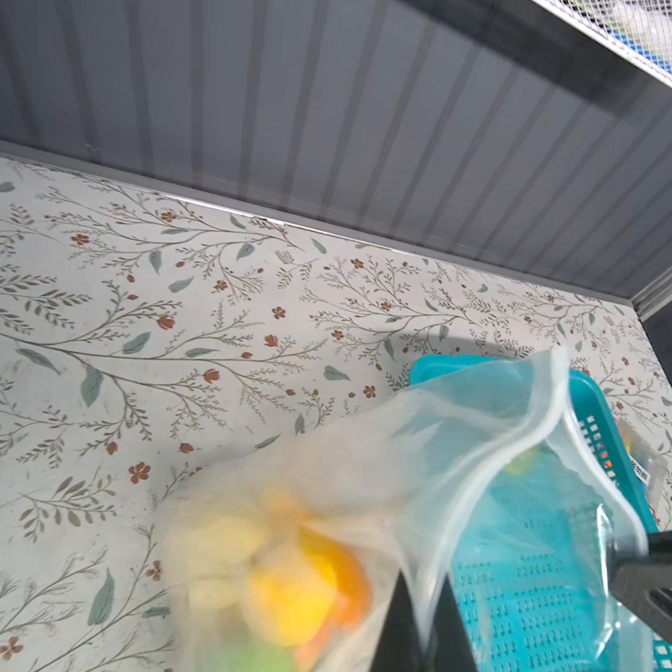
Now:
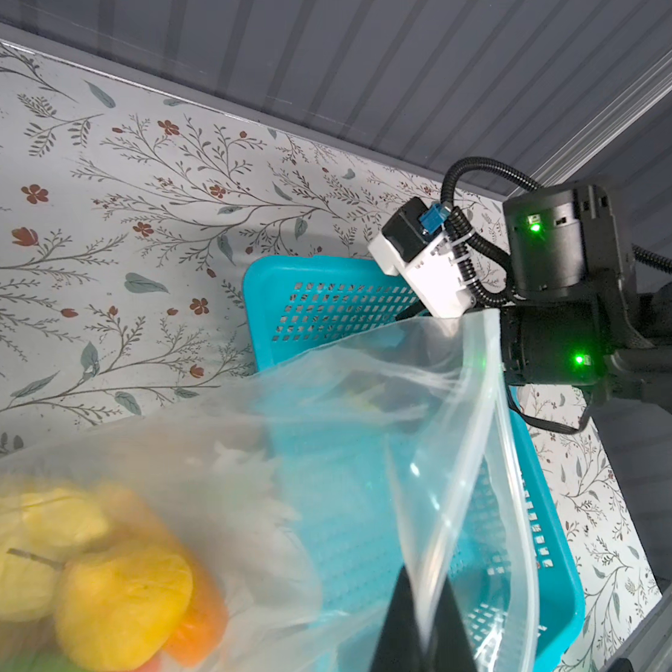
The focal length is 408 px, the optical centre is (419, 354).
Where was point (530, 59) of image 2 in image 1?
[647, 186]
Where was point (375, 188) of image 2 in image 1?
[504, 298]
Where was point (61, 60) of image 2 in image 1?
[299, 226]
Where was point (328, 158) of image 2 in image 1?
[466, 276]
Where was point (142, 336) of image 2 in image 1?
[332, 412]
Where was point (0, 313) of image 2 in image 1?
[254, 391]
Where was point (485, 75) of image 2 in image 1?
[604, 203]
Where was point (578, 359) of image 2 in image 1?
moved
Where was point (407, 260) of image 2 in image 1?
moved
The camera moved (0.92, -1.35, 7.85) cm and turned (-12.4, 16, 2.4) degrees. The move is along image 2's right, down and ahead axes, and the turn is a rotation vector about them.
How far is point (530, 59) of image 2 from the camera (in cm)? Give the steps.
Same point in image 1: (647, 186)
Lens distortion: small, but non-square pixels can throw off triangulation
Depth ≈ 57.8 cm
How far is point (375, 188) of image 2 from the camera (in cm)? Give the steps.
Same point in image 1: (504, 298)
Lens distortion: small, but non-square pixels can throw off triangulation
Depth ≈ 59.0 cm
